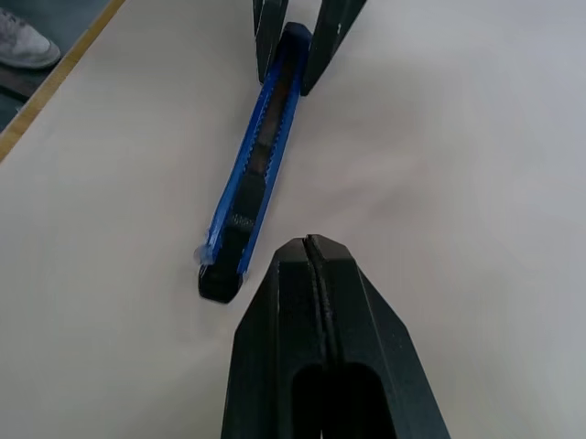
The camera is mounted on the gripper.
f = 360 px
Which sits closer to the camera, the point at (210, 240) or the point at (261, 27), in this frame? point at (210, 240)
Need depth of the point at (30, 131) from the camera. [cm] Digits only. 12.8
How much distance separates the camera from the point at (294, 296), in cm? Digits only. 6.7
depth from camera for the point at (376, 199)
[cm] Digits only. 14.8
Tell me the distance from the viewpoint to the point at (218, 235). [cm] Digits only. 11.0
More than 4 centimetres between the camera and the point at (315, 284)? Yes.
